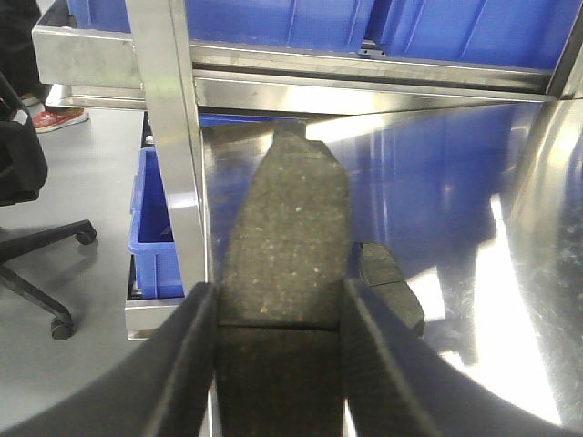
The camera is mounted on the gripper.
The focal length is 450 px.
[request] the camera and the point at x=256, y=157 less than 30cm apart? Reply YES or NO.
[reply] NO
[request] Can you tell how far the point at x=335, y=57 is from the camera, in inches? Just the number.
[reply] 25.1
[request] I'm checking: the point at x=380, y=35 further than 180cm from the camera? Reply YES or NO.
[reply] NO
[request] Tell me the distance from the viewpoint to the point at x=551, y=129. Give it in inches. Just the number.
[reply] 24.8
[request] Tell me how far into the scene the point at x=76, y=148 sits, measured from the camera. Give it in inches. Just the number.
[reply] 77.3
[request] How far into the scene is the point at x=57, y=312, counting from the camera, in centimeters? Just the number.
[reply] 119.1
